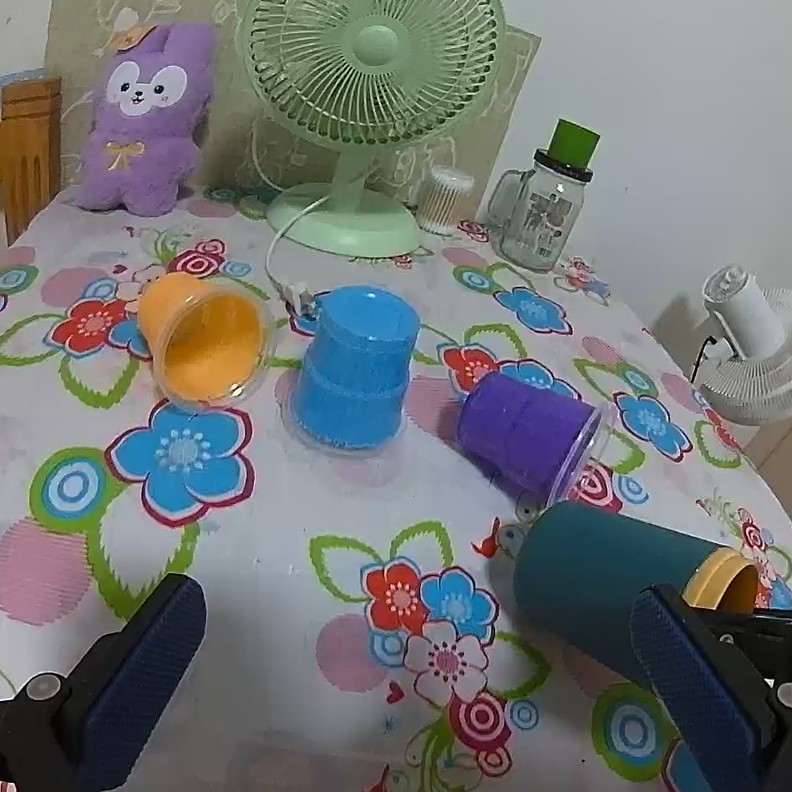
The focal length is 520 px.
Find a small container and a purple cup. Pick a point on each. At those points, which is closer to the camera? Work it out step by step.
Small container: at (206, 332), depth ~ 32.0 cm
Purple cup: at (535, 434), depth ~ 27.7 cm
Comparison: 27.7 < 32.0
Closer: purple cup
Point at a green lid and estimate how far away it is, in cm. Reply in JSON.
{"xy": [573, 144], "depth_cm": 49.7}
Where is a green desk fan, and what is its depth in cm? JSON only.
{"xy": [373, 34], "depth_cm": 30.5}
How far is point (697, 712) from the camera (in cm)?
7.4
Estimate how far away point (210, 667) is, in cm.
19.0
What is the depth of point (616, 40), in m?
0.51
